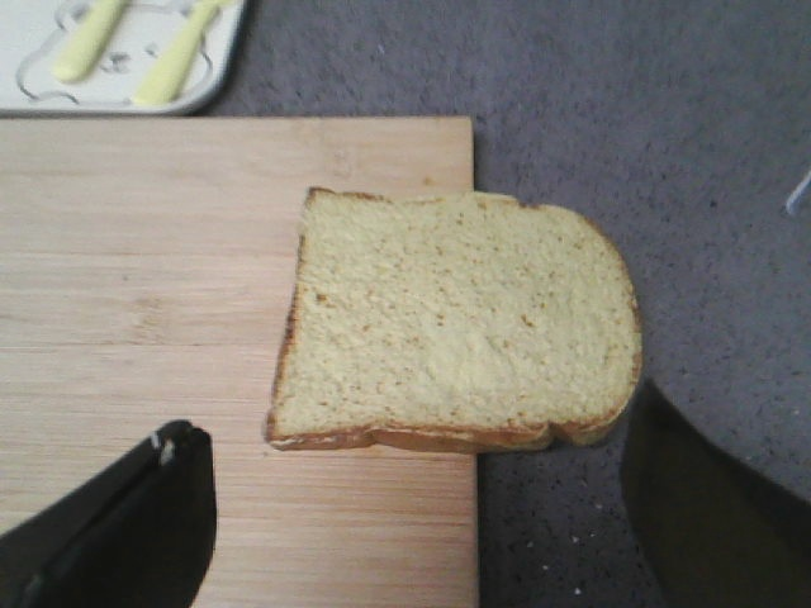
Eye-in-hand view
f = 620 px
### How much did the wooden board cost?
I can't tell the board's price from a photo.

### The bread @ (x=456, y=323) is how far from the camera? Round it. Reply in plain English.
The distance between the camera and the bread @ (x=456, y=323) comes out to 25 cm.

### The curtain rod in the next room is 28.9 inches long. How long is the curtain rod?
The curtain rod is 28.9 inches long.

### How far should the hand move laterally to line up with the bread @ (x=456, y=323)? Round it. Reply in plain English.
The lateral shift required before the jaws line up with the bread @ (x=456, y=323) is 2 cm to the right.

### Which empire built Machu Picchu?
The Inca Empire.

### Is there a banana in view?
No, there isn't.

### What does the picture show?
A slice of bread lies partly on a wooden board and partly over a dark speckled surface, with dark gripper fingers at the lower edges and yellow utensils on a white tray at the top left.

